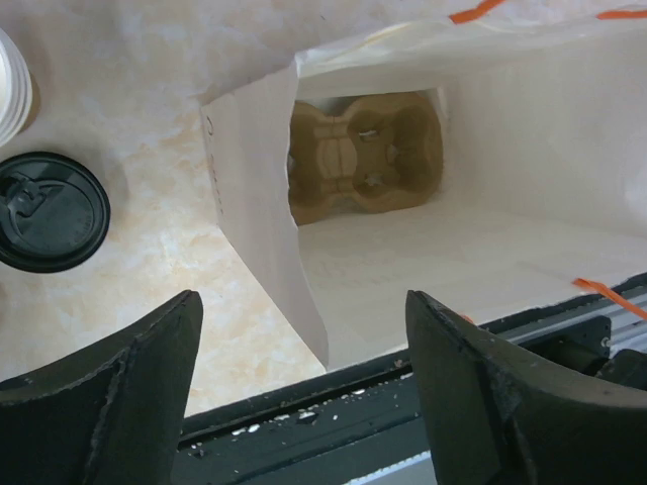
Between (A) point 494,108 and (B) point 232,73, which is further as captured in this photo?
(B) point 232,73

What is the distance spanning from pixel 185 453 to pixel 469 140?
41.4 centimetres

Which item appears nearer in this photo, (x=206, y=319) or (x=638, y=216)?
(x=638, y=216)

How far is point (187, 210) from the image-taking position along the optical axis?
39.3cm

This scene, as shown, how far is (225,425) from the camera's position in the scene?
457 mm

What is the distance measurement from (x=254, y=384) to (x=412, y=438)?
22.5 cm

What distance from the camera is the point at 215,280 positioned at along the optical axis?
417mm

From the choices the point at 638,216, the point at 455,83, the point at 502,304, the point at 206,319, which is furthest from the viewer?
the point at 206,319

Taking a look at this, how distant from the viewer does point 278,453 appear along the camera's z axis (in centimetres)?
48.3

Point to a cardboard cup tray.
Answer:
(366, 158)

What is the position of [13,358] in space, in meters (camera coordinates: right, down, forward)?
(-0.272, 0.101, 0.366)

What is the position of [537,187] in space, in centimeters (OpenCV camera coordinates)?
(15.2, -3.9, 31.8)

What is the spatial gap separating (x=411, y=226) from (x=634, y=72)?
168 mm

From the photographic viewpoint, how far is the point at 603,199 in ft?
0.888

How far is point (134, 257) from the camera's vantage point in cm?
38.5

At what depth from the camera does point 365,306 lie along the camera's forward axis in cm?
22.7

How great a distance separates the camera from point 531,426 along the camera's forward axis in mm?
68

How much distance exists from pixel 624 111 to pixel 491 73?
0.115m
